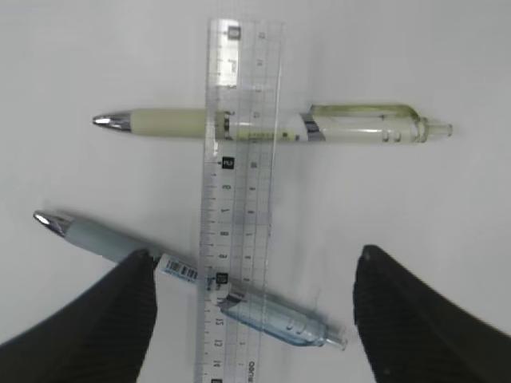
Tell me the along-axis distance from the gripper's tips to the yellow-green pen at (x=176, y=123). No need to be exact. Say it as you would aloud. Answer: fifty-seven millimetres
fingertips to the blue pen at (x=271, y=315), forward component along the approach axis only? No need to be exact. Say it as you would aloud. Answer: thirty-five millimetres
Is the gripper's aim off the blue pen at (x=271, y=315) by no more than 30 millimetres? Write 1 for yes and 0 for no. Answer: 0
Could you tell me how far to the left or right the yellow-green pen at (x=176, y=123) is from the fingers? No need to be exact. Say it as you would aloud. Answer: left by thirty-one millimetres
